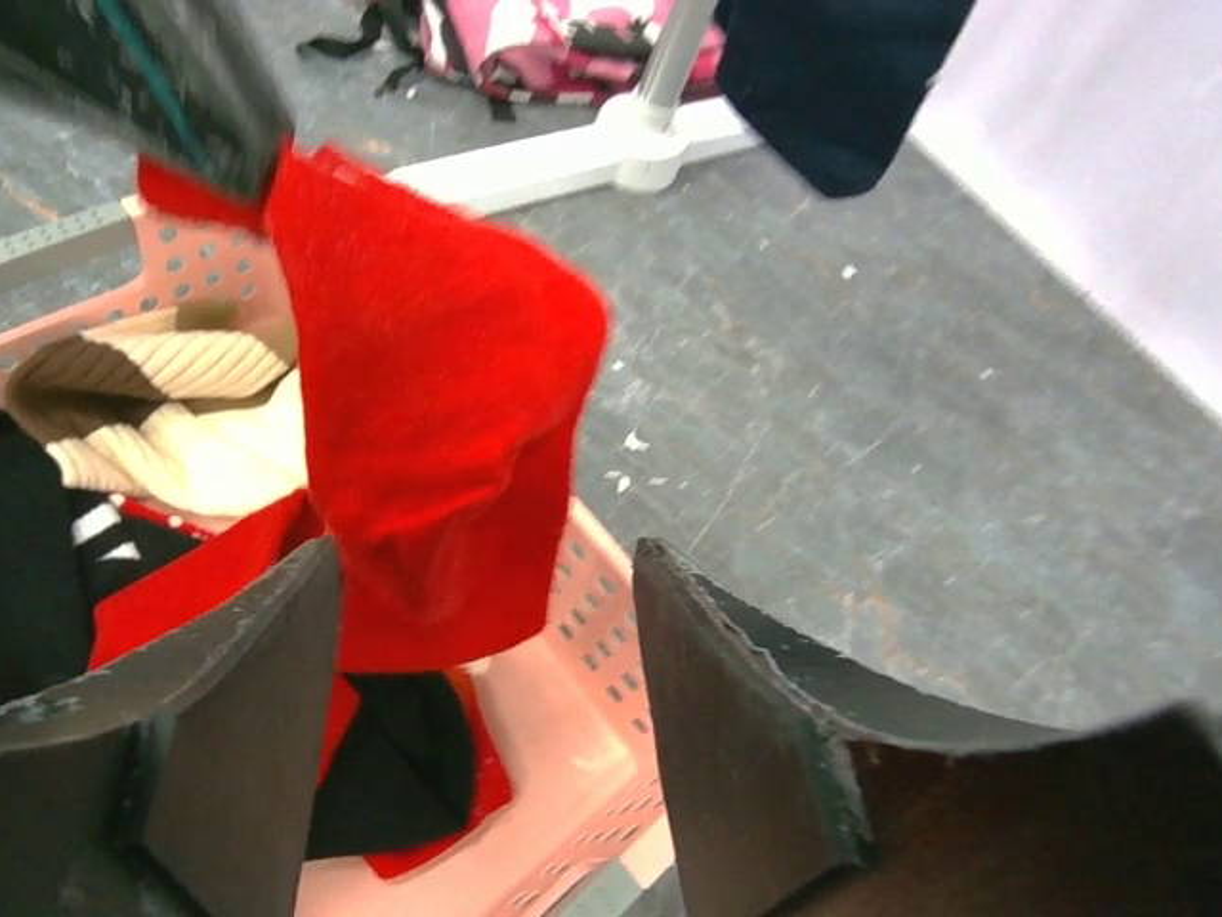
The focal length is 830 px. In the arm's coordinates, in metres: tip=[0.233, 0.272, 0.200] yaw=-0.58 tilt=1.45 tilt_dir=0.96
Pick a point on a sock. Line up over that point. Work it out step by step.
Sock: at (451, 333)
Spot straight below the gripper: (455, 625)
Error right in the image ≈ -0.011 m
Error up in the image ≈ 0.033 m
Image right, in the arm's axes = (cos(yaw), sin(yaw)) = (cos(-0.58), sin(-0.58)) = (0.836, -0.548)
Image up, in the arm's axes = (-sin(yaw), cos(yaw)) = (0.548, 0.836)
Move = error right · image right + error up · image up = -0.011 · (0.836, -0.548) + 0.033 · (0.548, 0.836) = (0.009, 0.034) m
New position = tip + move = (0.233, 0.272) + (0.009, 0.034) = (0.242, 0.306) m
Length of the move = √(0.009² + 0.034²) = 0.035 m
Lined up before the move (within 0.02 m)? 0.035 ≥ 0.02, so no
